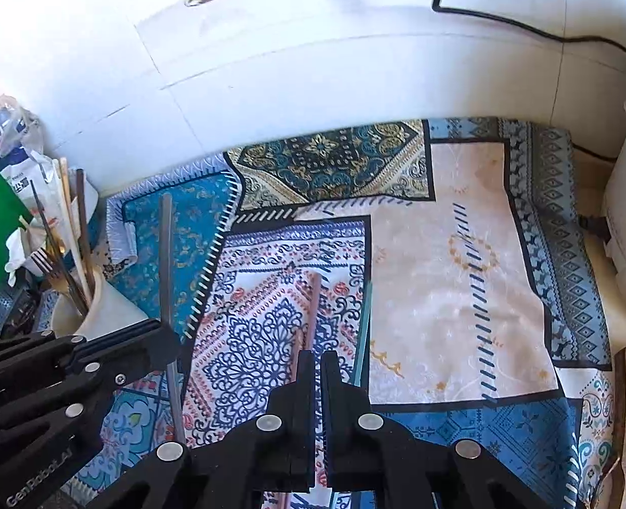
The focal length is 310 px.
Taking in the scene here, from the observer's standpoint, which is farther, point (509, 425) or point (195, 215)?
point (195, 215)

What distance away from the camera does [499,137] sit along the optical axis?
289 millimetres

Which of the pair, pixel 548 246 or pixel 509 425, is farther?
pixel 548 246

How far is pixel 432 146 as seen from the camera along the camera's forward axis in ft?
1.05

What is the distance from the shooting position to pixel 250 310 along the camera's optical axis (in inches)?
11.66

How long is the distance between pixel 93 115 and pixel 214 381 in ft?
1.32

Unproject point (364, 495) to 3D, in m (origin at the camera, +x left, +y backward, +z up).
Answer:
(-0.039, -0.178, -0.177)

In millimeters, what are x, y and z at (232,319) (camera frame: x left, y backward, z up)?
(79, -295, -63)

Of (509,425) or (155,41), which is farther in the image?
(155,41)

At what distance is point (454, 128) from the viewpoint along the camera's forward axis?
29.9 cm

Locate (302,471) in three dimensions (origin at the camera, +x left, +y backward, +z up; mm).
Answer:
(2, -61, -52)

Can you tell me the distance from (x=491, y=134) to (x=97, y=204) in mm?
615

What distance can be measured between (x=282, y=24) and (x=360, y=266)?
0.26 m

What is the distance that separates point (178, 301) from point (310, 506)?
25.4cm

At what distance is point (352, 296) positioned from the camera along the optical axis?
0.912 ft

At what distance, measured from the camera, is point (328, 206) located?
1.139 ft

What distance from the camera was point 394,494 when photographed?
50 mm

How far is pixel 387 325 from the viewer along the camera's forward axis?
25.5cm

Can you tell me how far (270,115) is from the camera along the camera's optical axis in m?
0.34

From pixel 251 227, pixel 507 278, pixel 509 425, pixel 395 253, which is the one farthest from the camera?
pixel 251 227

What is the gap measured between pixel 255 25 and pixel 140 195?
1.031 feet

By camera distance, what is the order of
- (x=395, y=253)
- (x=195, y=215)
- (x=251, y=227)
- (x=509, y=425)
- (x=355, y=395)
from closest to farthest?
(x=355, y=395) < (x=509, y=425) < (x=395, y=253) < (x=251, y=227) < (x=195, y=215)

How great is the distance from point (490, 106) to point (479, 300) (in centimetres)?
20.8
